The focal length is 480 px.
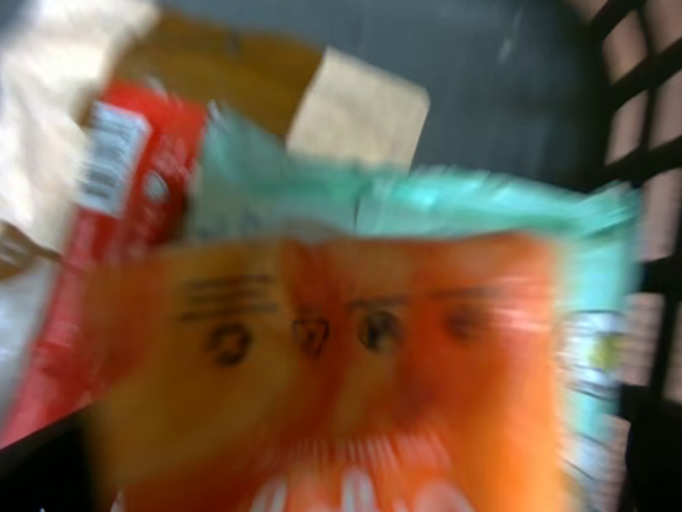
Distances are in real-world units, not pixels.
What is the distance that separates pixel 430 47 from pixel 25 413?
0.191 metres

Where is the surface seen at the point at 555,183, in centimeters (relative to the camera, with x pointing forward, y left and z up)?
(17.9, -8.3, 2.8)

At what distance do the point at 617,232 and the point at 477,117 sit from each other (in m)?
0.073

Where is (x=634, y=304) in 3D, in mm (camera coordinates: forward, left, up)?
(134, -87, -14)

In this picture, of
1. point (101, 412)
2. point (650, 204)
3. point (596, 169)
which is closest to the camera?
point (101, 412)

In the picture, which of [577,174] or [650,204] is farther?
[577,174]

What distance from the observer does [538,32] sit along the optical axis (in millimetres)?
182

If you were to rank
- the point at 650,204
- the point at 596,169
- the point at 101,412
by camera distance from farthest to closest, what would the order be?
the point at 596,169, the point at 650,204, the point at 101,412

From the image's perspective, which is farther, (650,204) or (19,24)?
(19,24)

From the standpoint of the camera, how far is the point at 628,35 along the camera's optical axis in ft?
0.506

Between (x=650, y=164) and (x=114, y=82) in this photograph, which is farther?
(x=114, y=82)

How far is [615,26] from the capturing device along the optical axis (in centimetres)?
15.9

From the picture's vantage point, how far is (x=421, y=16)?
0.619 ft

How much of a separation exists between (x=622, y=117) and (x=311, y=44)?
0.120 m

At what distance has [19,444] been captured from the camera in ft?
0.244

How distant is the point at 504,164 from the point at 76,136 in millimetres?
161

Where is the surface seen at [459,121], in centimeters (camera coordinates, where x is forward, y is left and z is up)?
(18.6, -4.8, 5.3)

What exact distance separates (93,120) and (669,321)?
0.198m

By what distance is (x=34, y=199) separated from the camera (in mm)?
180

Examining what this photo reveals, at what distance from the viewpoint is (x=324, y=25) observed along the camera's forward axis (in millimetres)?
190

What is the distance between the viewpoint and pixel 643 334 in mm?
128

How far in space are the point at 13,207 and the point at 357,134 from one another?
0.427 ft

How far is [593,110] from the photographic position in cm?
17.2
